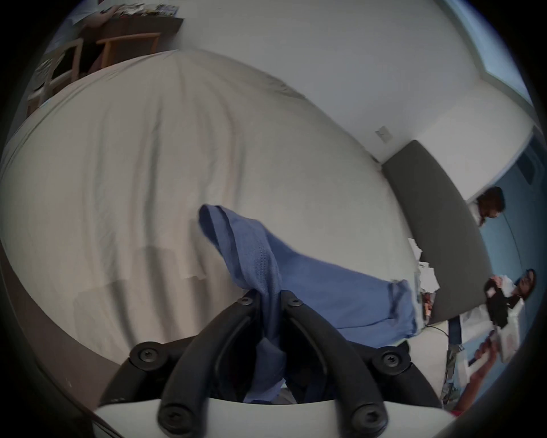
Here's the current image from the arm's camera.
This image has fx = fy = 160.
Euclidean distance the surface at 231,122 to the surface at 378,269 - 56.7cm
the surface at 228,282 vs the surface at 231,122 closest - The surface at 228,282
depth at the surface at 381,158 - 135.0cm
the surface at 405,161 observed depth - 109.4cm
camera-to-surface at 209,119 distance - 30.9cm
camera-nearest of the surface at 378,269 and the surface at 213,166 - The surface at 213,166
